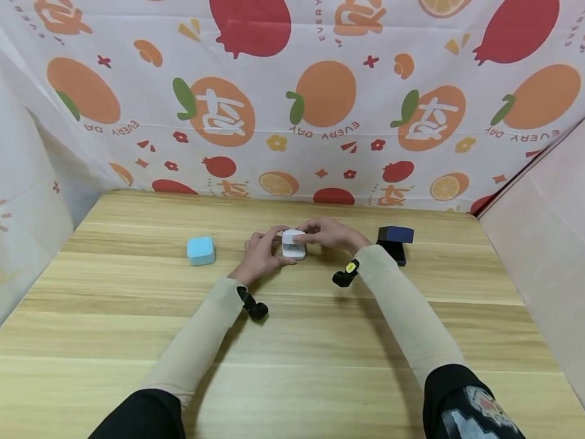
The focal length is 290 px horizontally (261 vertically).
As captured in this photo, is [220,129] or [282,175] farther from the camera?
[282,175]

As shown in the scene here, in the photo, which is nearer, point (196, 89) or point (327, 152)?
point (196, 89)

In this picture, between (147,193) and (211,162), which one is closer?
(211,162)

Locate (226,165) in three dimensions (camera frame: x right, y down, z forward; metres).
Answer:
(-0.152, -0.139, 0.671)

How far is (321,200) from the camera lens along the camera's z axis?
0.777 meters

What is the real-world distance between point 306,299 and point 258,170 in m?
0.343

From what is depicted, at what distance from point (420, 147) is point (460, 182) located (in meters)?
0.193

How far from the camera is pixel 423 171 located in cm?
68.8

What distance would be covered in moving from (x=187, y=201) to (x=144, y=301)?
0.307 m

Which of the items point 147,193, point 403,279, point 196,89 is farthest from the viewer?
point 147,193

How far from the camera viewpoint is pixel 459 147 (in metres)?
0.625

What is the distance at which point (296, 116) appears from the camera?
0.551 m

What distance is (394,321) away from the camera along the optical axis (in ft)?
1.428

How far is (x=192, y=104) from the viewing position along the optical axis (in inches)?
20.99

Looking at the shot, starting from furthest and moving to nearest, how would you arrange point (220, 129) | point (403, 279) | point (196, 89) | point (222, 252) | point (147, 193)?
point (147, 193), point (222, 252), point (220, 129), point (196, 89), point (403, 279)

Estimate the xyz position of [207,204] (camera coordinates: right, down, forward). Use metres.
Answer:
(-0.223, -0.044, 0.766)

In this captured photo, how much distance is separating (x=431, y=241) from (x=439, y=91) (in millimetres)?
399

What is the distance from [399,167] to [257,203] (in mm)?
375

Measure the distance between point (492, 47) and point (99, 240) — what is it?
0.865 metres

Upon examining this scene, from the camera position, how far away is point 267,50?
1.466 ft

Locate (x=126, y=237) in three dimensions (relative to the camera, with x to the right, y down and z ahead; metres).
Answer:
(-0.375, 0.044, 0.670)

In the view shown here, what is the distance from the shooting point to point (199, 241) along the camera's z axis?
616mm

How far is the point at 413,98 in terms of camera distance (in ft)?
1.700
